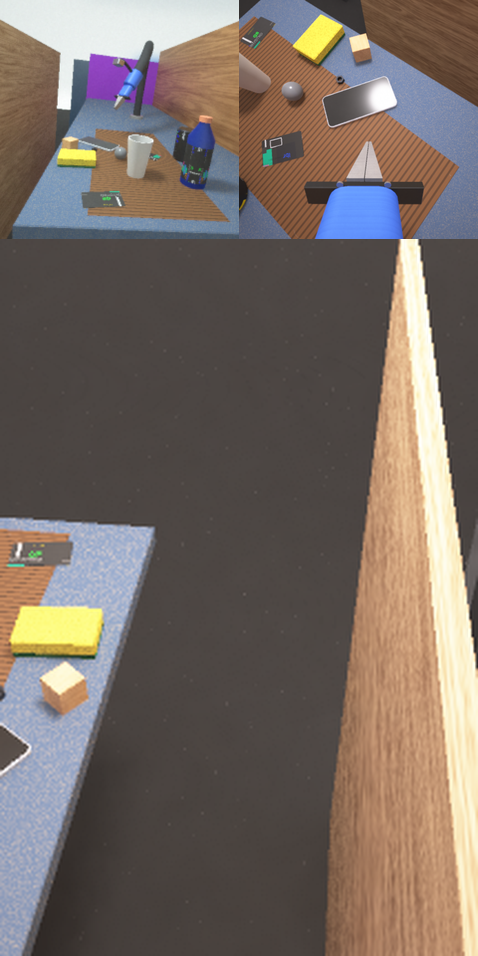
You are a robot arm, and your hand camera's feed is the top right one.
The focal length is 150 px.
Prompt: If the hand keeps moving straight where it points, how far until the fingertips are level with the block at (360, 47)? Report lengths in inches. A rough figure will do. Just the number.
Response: 8

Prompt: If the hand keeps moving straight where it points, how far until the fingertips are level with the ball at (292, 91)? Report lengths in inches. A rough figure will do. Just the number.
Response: 6

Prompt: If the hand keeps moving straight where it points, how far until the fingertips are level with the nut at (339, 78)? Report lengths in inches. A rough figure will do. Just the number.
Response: 8

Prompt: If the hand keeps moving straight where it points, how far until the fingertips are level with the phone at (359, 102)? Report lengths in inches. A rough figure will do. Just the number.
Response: 6

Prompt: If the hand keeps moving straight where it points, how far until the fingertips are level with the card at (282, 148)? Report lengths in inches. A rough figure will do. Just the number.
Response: 4

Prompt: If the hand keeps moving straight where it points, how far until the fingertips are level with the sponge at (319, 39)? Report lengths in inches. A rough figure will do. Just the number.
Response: 9

